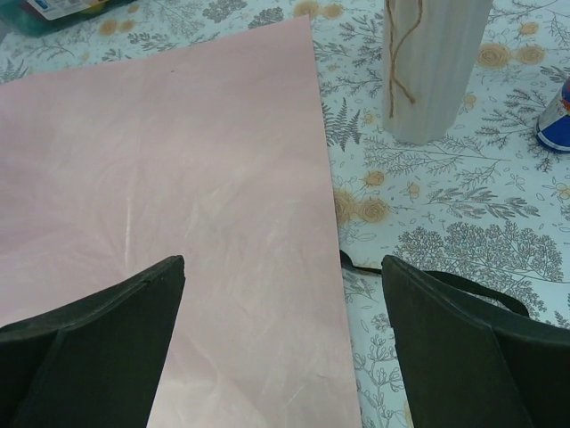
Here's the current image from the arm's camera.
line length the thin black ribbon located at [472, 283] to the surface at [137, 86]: 0.534 metres
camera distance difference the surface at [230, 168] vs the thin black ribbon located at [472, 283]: 0.114 metres
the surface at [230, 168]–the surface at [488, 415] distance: 0.410 metres
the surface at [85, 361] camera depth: 0.076 metres
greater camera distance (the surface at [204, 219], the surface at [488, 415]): the surface at [204, 219]
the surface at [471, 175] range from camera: 0.377 metres
